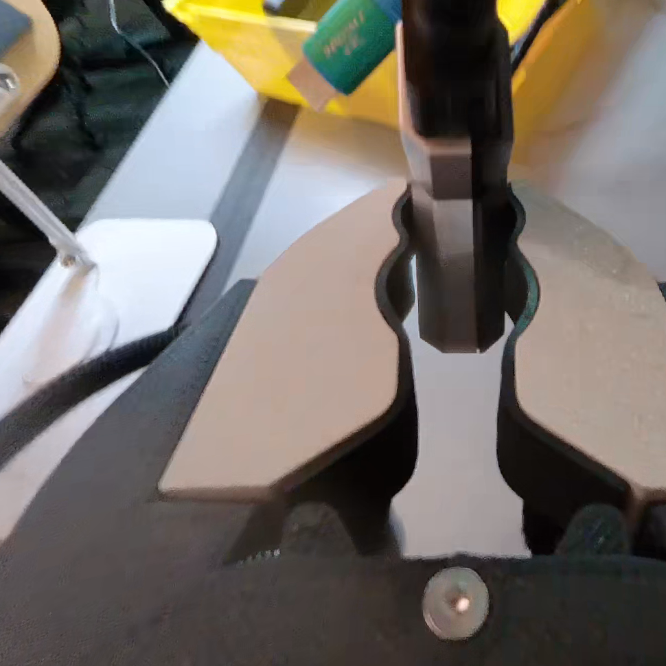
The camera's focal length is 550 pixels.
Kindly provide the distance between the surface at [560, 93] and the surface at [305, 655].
Straight line: 15.2 in.

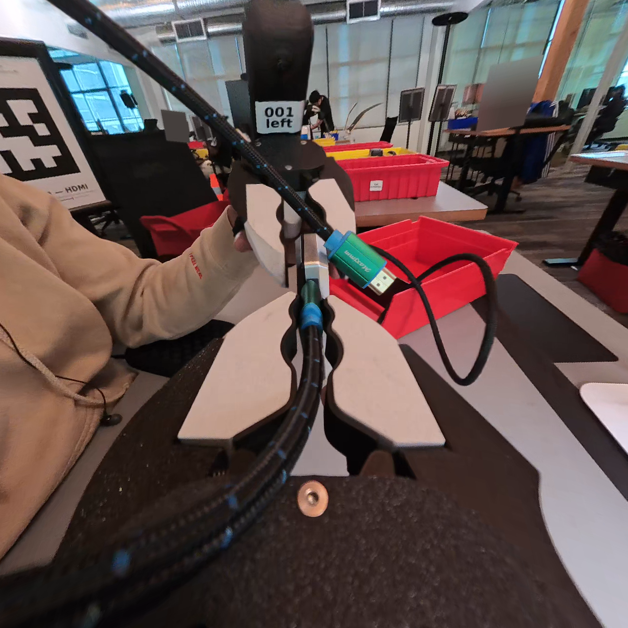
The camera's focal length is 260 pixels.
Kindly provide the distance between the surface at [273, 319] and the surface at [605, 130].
Straight line: 259.3 in.

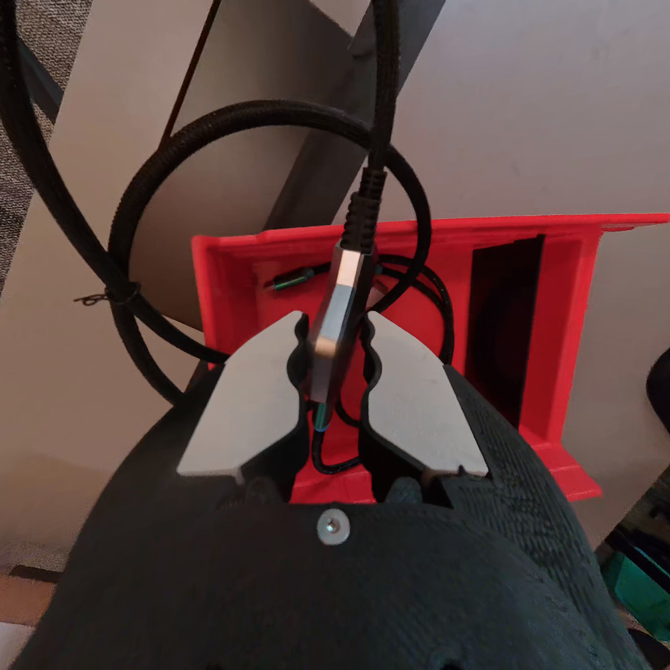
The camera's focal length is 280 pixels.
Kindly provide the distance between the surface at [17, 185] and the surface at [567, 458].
Straight line: 51.3 in.

